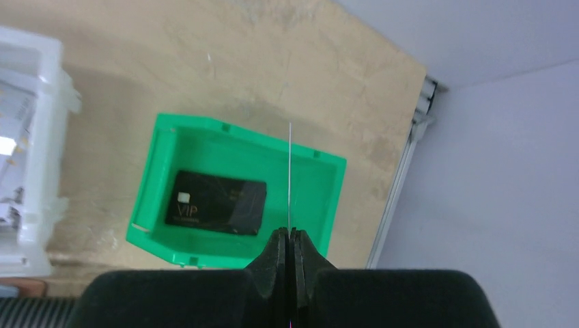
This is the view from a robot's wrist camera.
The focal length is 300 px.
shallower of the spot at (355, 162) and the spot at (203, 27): the spot at (203, 27)
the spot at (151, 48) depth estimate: 0.295 m
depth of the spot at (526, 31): 0.315 m
